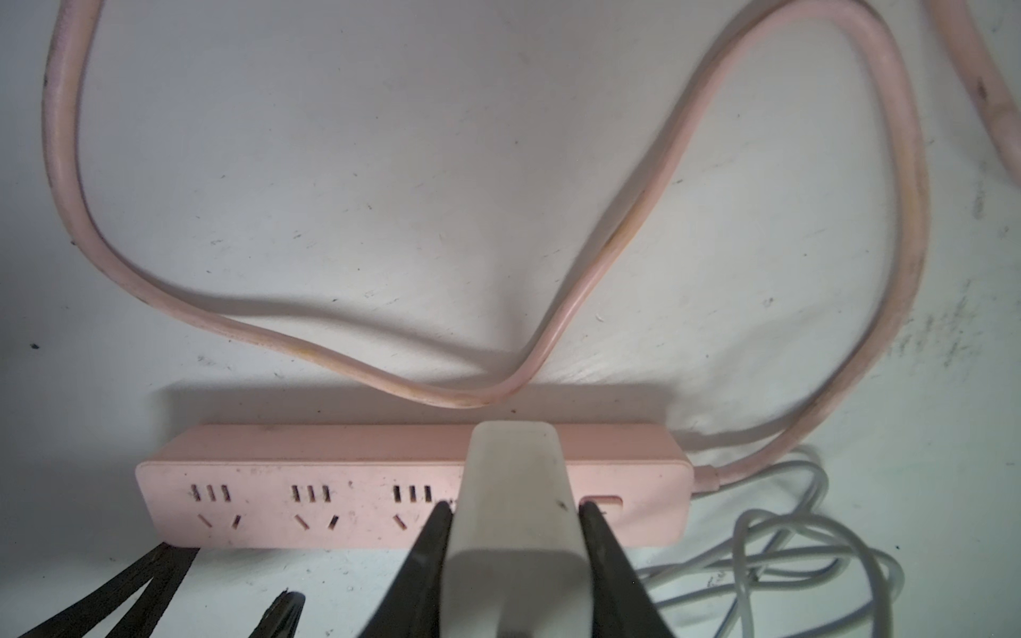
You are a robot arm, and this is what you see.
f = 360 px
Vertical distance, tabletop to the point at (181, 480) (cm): 2.7
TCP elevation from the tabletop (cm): 7.0
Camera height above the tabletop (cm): 14.3
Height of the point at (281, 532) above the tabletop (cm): 2.7
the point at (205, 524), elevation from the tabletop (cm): 2.7
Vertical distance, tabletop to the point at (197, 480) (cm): 2.7
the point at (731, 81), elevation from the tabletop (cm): 0.0
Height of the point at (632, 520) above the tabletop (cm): 2.6
